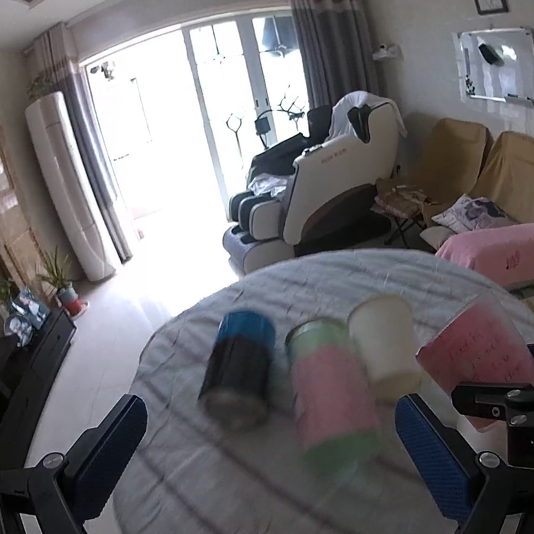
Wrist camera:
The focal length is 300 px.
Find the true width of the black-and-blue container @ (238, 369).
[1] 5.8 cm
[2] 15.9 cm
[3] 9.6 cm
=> 1
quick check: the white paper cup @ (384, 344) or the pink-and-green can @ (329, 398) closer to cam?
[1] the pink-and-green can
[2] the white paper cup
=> 1
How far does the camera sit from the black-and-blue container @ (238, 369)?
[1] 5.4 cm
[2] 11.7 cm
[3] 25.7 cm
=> 3
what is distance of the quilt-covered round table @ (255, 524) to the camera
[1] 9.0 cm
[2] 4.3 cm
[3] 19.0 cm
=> 3
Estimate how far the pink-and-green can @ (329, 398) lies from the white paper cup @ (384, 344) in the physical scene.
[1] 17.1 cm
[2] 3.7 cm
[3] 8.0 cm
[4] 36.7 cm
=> 3
